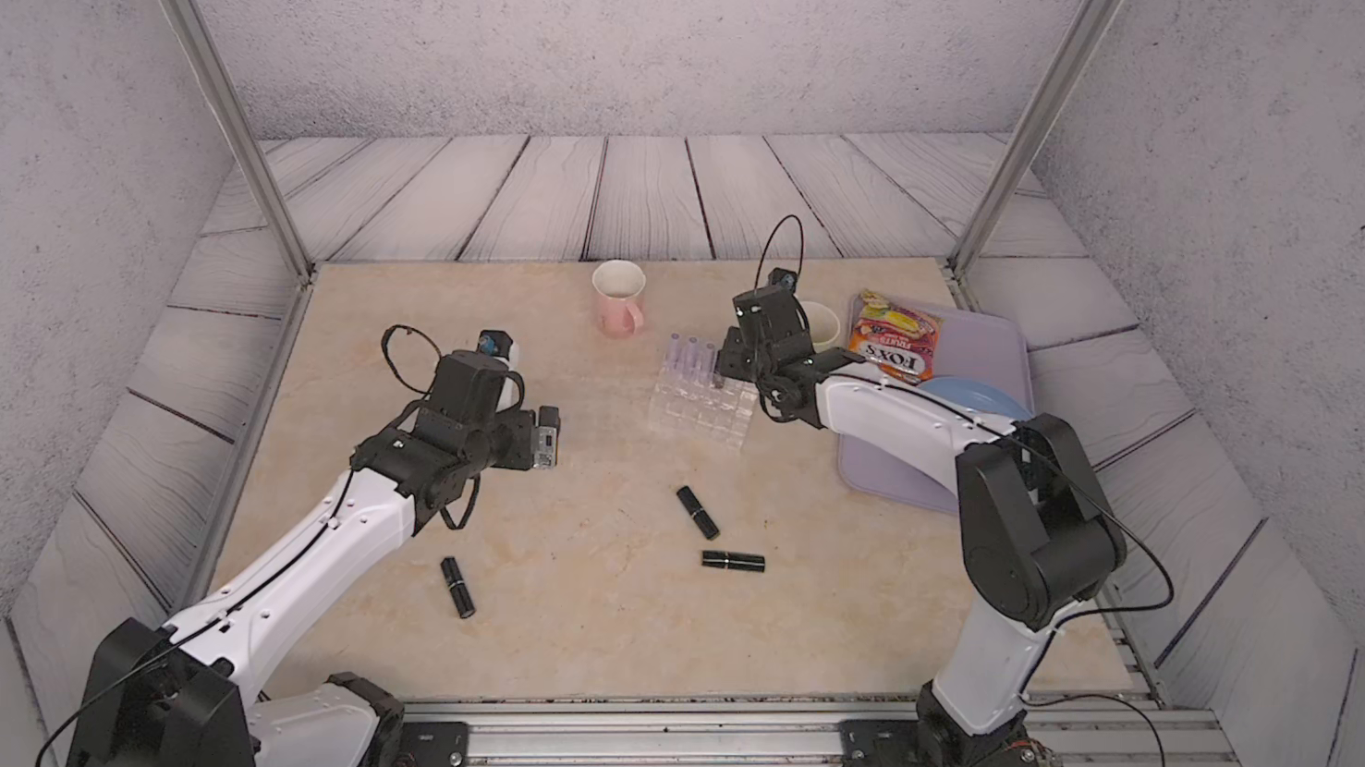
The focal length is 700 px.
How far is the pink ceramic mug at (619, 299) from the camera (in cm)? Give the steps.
Opposite edges: (619, 258), (619, 340)
Real span ~ 12.8 cm
Span in the image = 340 - 258 = 82 px
Depth = focal length * real span / span in the image = 700 * 12.8 / 82 = 109.3 cm
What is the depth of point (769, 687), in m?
0.798
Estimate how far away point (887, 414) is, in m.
0.598
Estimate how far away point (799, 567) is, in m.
0.889
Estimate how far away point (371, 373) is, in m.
1.093
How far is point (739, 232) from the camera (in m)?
1.224
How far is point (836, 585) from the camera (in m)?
0.871
